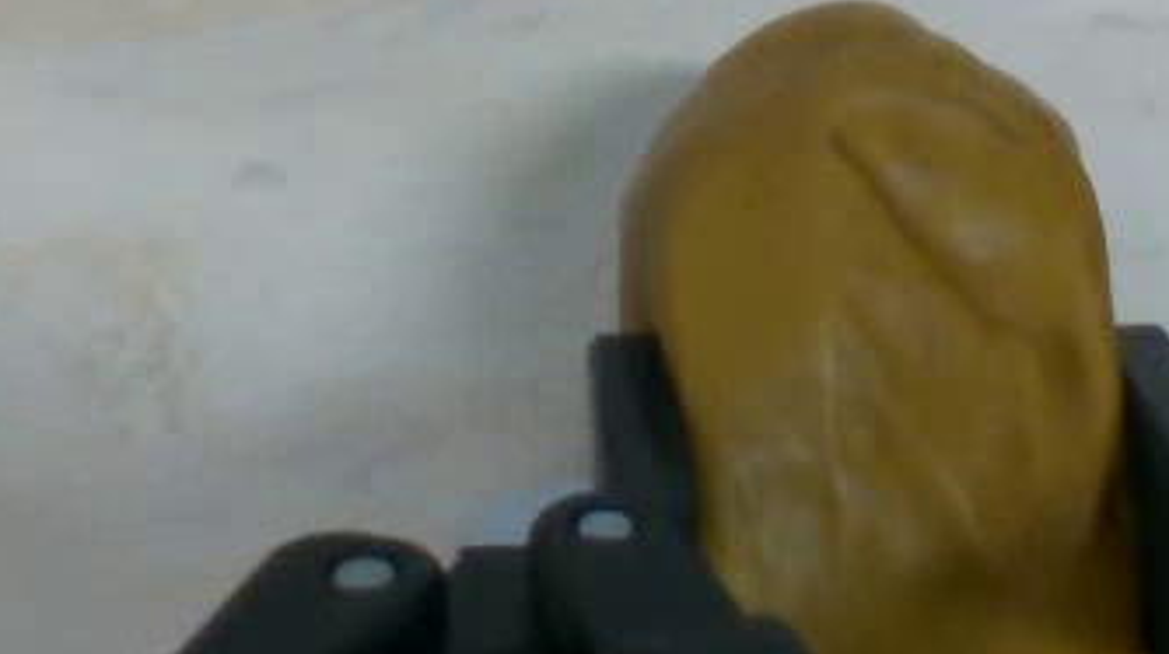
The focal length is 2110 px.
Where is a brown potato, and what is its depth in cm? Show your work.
Location: (897, 368)
Opposite edges: (680, 406), (1117, 373)
Size in pixels = √((1117 - 680)² + (406 - 373)²) = 438 px
Physical size ≈ 3.8 cm
Depth = focal length × physical size / size in pixels = 2110 × 3.8 / 438 = 18.3 cm
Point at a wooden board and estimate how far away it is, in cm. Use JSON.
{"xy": [120, 1], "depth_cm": 26.0}
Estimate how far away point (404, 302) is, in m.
0.255
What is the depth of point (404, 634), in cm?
14.1
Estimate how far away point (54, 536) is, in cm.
24.4
